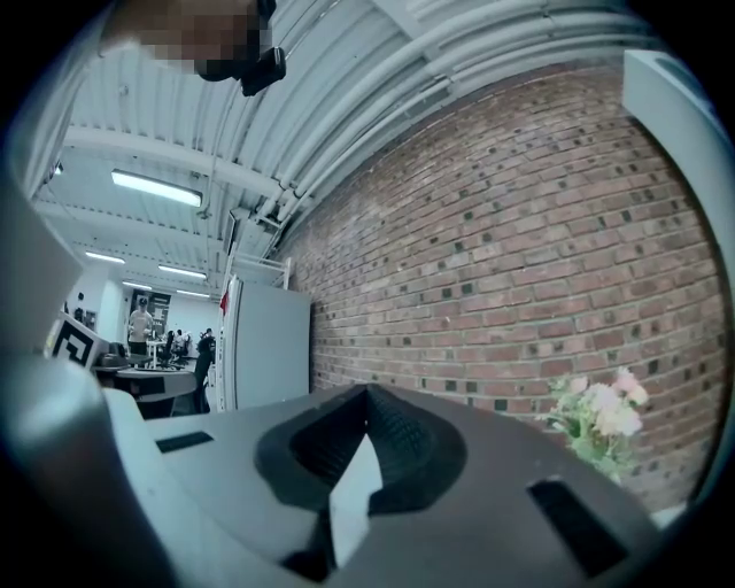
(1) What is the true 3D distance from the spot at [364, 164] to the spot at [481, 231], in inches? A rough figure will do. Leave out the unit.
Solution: 45
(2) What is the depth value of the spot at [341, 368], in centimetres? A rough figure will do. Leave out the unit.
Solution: 101
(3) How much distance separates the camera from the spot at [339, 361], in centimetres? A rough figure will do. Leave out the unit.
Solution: 103
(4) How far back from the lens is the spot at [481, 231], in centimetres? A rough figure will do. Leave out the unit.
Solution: 58
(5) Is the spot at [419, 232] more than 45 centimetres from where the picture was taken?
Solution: Yep.
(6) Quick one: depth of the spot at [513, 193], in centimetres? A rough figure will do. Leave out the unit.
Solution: 49
